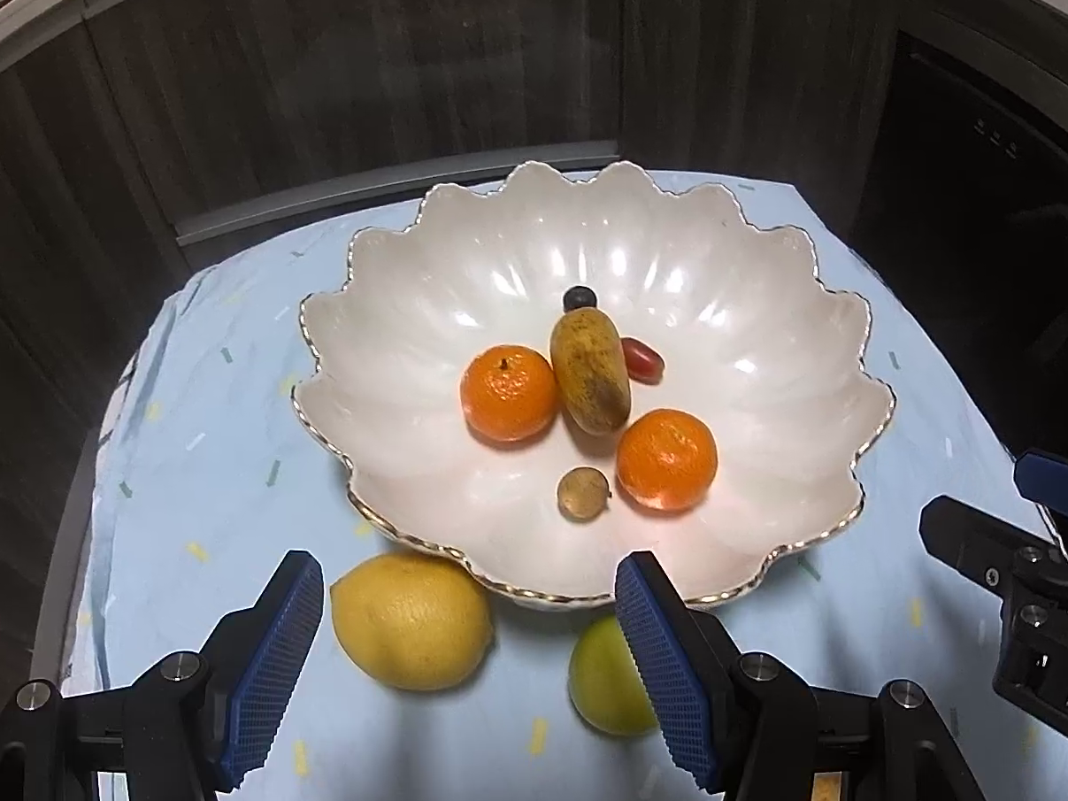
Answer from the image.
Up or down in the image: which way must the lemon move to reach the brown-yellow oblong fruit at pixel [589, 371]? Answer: Up.
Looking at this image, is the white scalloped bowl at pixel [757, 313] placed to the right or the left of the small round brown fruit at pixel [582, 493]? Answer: Right.
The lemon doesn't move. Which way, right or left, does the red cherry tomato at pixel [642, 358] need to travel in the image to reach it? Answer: Left.
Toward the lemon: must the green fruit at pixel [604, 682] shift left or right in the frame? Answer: Left.
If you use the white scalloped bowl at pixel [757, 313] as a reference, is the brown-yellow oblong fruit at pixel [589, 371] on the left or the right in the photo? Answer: Left.
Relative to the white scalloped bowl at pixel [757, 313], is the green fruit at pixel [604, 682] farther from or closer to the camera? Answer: Closer.
